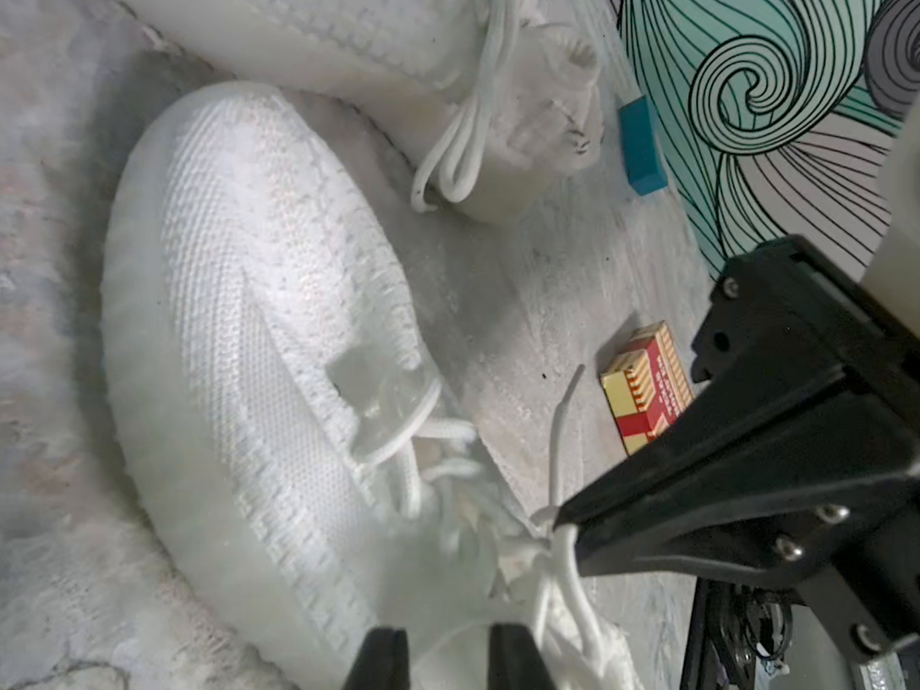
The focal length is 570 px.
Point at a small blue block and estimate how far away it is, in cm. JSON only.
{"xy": [641, 150], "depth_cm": 48.7}
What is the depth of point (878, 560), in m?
0.156
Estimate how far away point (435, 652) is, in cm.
14.1
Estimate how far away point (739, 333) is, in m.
0.177
